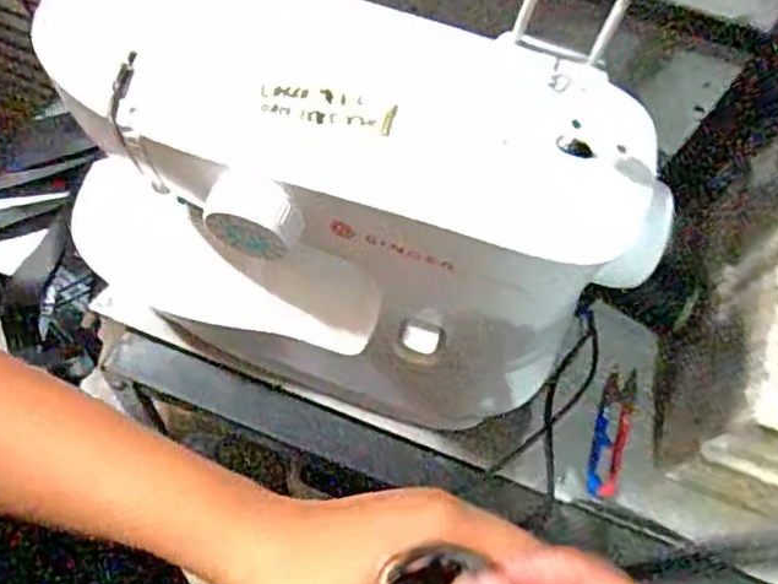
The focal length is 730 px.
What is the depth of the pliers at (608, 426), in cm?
56.4
